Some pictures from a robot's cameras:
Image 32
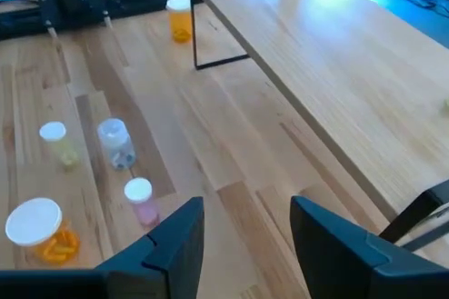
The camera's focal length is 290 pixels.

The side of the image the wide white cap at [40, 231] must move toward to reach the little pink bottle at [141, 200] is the right.
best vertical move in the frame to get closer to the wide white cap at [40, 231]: down
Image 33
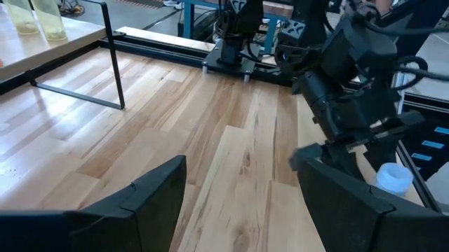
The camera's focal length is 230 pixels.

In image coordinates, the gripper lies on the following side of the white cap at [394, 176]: left.
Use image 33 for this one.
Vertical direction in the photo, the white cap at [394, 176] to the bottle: up.
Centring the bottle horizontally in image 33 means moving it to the right.
